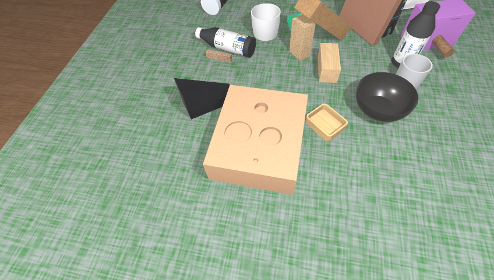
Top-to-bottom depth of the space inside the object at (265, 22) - 6.1 cm
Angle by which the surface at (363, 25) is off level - 79°
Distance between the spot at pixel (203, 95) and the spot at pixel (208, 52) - 18.5 cm
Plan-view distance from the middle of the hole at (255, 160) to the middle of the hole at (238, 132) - 7.3 cm
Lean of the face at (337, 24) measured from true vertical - 0°
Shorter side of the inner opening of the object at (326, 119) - 5.5 cm
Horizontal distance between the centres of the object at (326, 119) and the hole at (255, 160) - 20.1 cm
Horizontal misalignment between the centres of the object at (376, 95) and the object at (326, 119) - 13.5 cm
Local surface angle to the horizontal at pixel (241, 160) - 0°
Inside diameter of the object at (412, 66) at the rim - 5.7 cm
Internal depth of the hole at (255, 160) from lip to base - 0.5 cm
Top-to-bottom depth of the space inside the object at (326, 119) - 1.6 cm
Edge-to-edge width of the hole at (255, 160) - 0.9 cm
